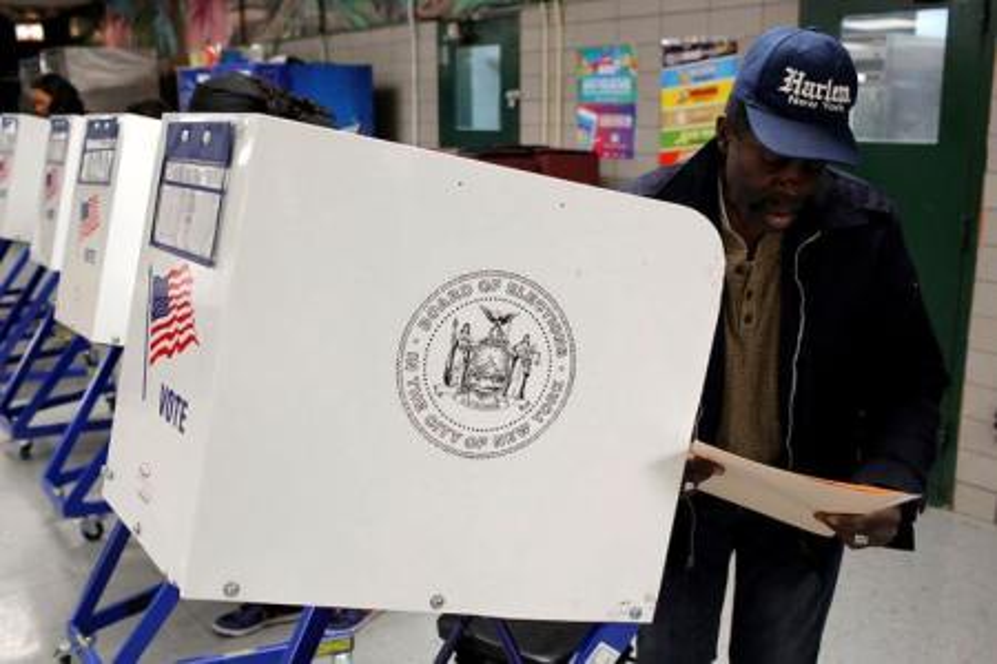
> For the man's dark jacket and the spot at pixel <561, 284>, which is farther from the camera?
I think the man's dark jacket.
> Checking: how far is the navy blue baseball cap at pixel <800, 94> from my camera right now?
About 2.31 metres.
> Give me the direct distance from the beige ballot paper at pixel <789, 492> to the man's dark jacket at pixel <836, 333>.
That's roughly 0.40 metres.
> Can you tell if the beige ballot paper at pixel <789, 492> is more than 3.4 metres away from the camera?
no
